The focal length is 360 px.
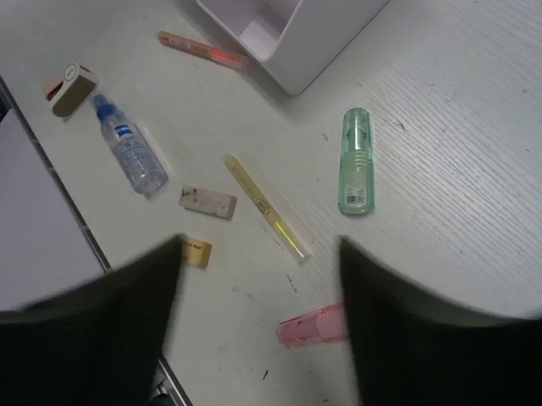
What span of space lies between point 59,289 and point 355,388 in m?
0.330

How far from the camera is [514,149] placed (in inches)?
9.76

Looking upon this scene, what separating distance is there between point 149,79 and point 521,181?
1.175ft

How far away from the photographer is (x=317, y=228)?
29.6 centimetres

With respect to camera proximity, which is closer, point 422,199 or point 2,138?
point 422,199

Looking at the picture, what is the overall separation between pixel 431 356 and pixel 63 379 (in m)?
0.064

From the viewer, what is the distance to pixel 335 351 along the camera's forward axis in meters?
0.277

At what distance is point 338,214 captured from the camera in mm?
290

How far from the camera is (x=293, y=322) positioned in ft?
0.939

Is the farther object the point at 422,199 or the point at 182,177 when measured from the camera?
the point at 182,177

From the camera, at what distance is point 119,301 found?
0.086 metres

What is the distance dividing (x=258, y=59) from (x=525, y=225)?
21.9 centimetres

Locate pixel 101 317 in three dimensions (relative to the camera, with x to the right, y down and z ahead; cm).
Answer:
(-3.7, 2.5, 7.7)

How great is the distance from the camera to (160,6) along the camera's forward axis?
1.305ft

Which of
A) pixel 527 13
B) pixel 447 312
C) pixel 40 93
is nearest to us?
pixel 447 312

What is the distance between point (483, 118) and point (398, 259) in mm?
121

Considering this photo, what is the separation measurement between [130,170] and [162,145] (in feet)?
0.143

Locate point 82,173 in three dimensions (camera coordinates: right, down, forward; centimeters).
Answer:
(-21.5, -3.4, 41.0)

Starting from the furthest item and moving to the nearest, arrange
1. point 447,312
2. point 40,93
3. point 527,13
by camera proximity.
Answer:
1. point 40,93
2. point 527,13
3. point 447,312

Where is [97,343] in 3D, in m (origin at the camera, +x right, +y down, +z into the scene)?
(-0.037, 0.030, 0.076)

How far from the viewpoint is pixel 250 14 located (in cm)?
33.1

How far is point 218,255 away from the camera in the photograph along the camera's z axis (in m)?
0.328
